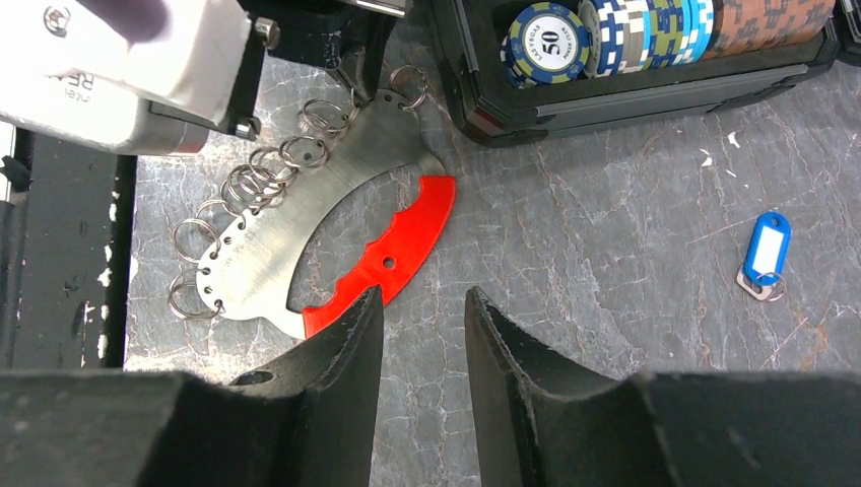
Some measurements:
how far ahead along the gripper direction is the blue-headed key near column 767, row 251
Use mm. Approximately 85 mm.
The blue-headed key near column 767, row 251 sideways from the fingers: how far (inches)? From here, 8.3 in to the right.
